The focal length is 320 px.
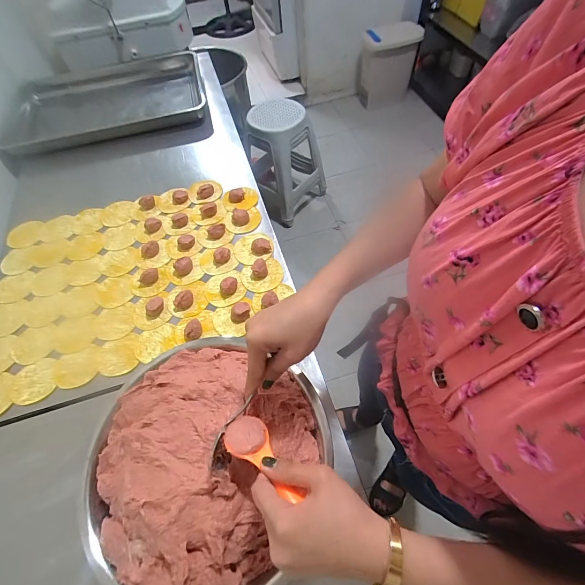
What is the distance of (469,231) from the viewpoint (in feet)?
0.694

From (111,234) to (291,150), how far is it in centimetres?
105.3

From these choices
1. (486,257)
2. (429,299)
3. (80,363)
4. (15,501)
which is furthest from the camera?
(80,363)

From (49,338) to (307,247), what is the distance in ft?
4.109

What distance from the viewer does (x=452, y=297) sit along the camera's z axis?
0.219m

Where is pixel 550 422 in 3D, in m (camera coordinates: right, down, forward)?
(0.133, 0.067, 0.165)

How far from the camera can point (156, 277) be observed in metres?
0.661

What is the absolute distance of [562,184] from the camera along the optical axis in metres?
0.167

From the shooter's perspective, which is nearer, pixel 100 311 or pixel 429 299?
pixel 429 299

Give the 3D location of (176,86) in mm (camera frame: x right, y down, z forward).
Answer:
(-408, -725, 1125)

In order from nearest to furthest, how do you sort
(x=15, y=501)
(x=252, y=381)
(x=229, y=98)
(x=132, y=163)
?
(x=252, y=381)
(x=15, y=501)
(x=132, y=163)
(x=229, y=98)

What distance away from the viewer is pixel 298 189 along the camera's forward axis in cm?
163.1

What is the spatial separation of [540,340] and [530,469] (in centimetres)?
7.2

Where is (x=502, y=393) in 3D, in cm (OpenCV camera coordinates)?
(12.7, 6.1, 19.3)

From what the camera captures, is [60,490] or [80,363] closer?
[60,490]

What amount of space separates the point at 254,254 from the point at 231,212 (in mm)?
150

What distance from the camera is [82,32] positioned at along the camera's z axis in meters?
1.210

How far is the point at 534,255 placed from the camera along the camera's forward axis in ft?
0.577

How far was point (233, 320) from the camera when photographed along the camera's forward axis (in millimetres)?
577

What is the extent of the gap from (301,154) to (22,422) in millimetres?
1510

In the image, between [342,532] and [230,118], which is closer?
[342,532]

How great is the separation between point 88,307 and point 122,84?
912 millimetres

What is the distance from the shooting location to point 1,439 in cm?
51.4
